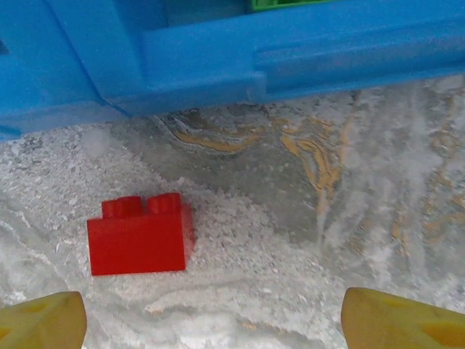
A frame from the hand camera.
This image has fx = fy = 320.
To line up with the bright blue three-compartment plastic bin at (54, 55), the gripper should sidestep left.
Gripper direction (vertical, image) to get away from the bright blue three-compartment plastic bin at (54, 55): down.
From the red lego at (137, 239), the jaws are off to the right as seen in the photo.
